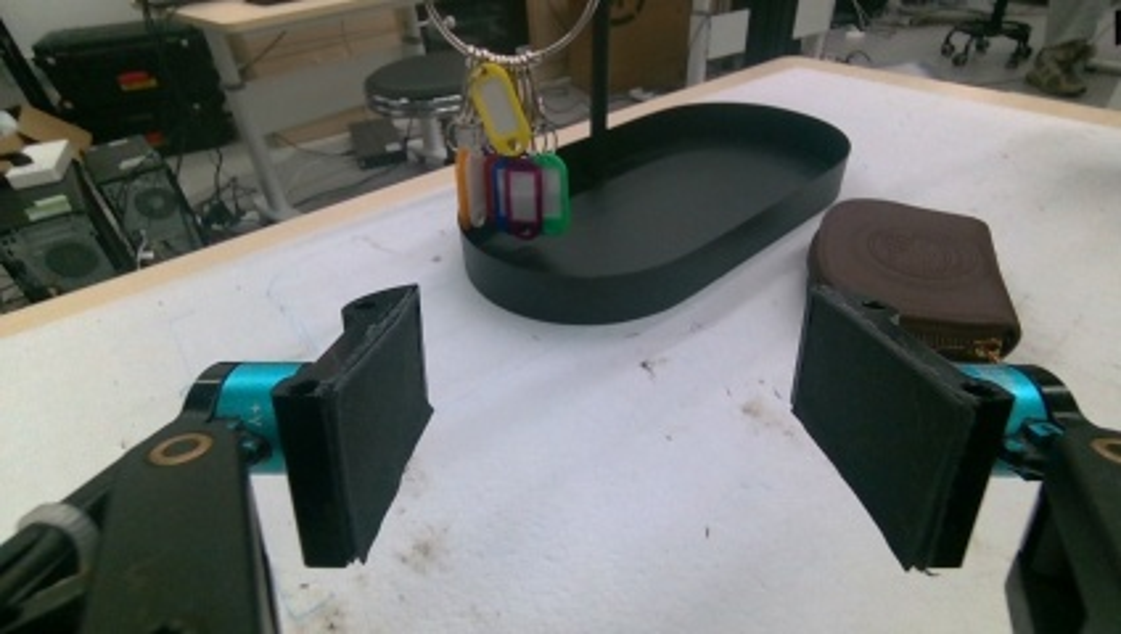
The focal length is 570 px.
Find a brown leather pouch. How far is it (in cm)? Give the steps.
Position in the image: (926, 270)
Opposite edges: (829, 212), (1015, 318)
Size in the image = √((1015 - 829)² + (318 - 212)²) = 214 px
True size ≈ 10.3 cm
Distance = focal length · true size / size in the image = 570 · 10.3 / 214 = 27.4 cm
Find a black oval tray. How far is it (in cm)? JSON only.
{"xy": [794, 170], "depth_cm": 42.5}
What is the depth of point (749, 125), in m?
0.461
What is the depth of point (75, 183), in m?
1.240
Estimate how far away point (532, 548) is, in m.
0.196
